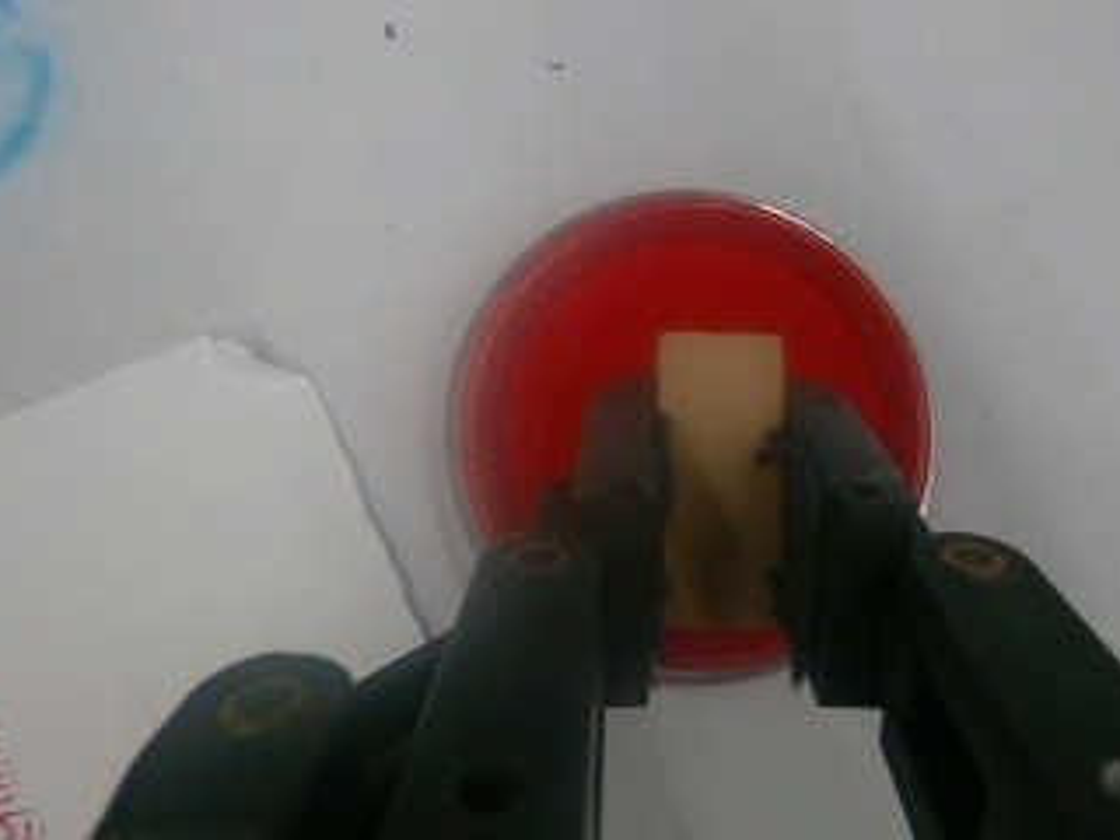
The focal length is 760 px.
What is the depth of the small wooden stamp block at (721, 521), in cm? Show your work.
Physical size ≈ 3.6 cm
Opposite edges: (721, 334), (721, 628)
Size in pixels = 628 - 334 = 294 px
Depth = focal length * physical size / size in pixels = 760 * 3.6 / 294 = 9.3 cm
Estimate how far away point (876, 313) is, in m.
0.13
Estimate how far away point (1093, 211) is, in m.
0.15
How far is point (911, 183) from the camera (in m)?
0.15
